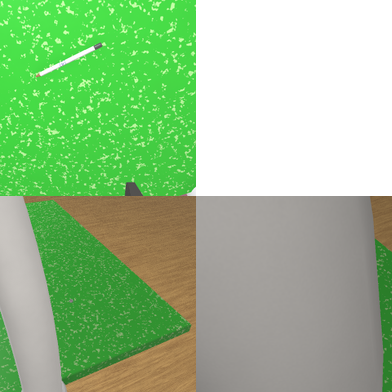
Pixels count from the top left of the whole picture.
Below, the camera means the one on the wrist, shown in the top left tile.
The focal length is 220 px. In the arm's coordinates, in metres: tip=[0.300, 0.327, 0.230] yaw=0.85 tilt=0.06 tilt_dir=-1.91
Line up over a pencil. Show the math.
Pencil: at (70, 60)
Where the gripper would land: (75, 67)
Offset right in the picture ≈ -0.008 m
Offset up in the picture ≈ 0.014 m
Picture right, in the arm's axes = (cos(yaw), sin(yaw)) = (cos(0.85), sin(0.85)) = (0.660, 0.751)
Picture up, in the arm's axes = (-sin(yaw), cos(yaw)) = (-0.751, 0.660)
Move = offset right × picture right + offset up × picture up = -0.008 × (0.660, 0.751) + 0.014 × (-0.751, 0.660) = (-0.016, 0.003) m
Goal = tip + move = (0.300, 0.327) + (-0.016, 0.003) = (0.284, 0.330) m
Length of the move = √((-0.016)² + 0.003²) = 0.016 m
Lined up to begin with (within 0.02 m)? 0.016 < 0.02, so yes
